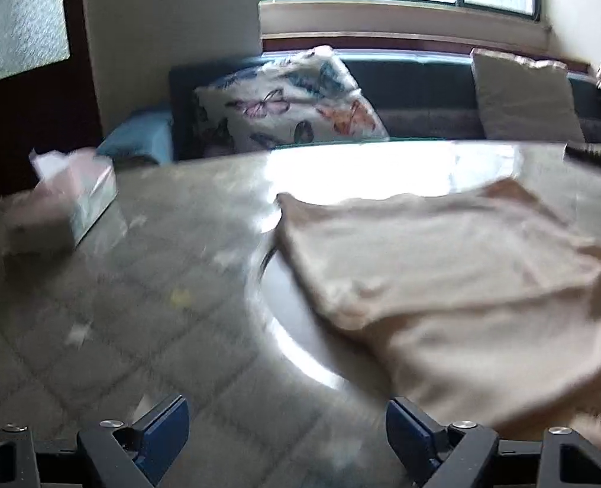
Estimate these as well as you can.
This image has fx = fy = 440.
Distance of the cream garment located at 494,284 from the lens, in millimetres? 311 millimetres
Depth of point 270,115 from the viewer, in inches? 59.4 inches
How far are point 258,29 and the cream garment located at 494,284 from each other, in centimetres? 182.4 centimetres
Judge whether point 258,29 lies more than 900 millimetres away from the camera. Yes
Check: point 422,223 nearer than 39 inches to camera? Yes
